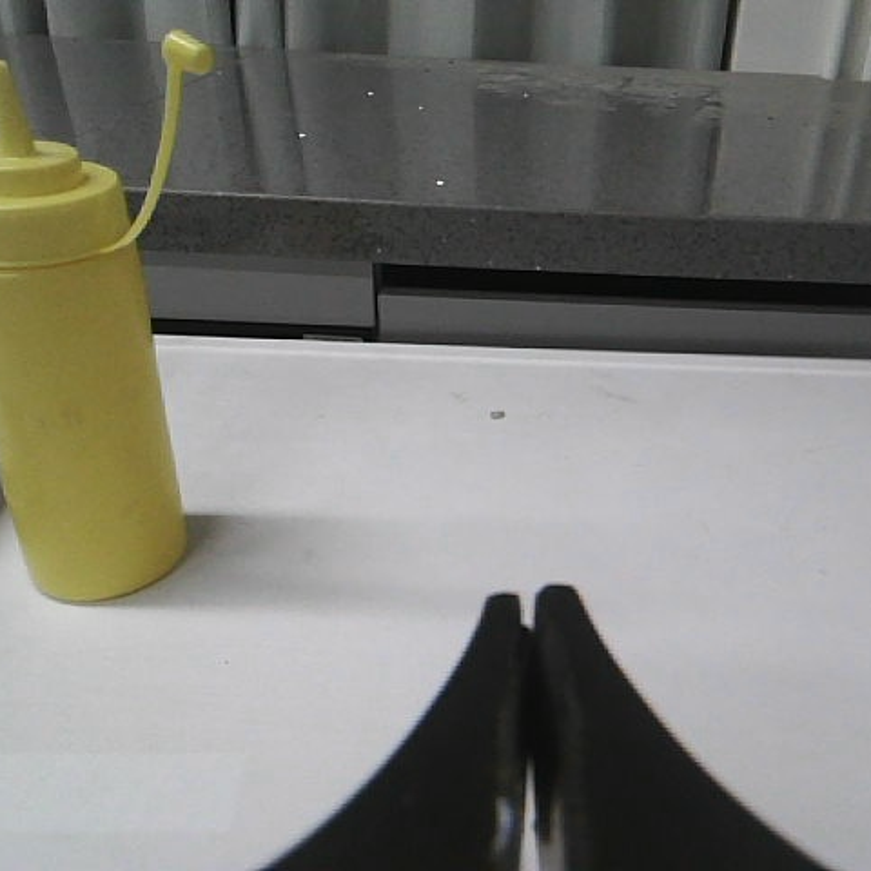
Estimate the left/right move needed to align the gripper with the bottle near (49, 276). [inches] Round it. left: 6 in
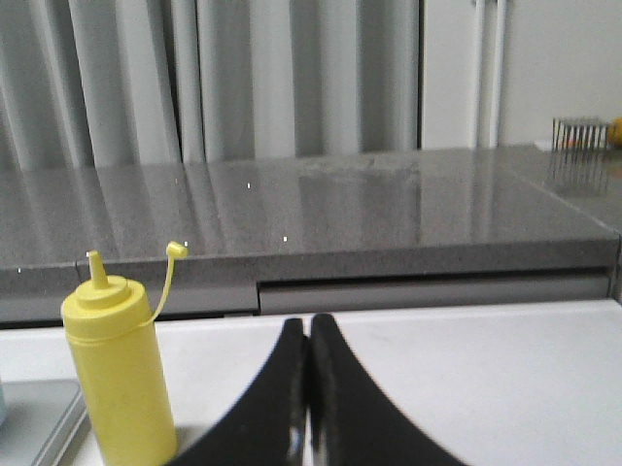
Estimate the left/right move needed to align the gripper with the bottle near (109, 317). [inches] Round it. left: 6 in
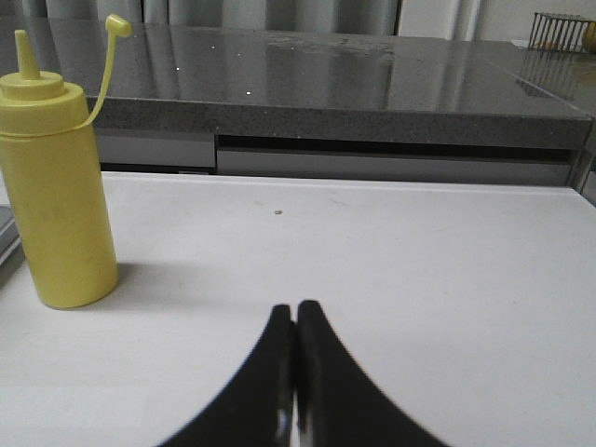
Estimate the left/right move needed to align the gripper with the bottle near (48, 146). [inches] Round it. left: 6 in
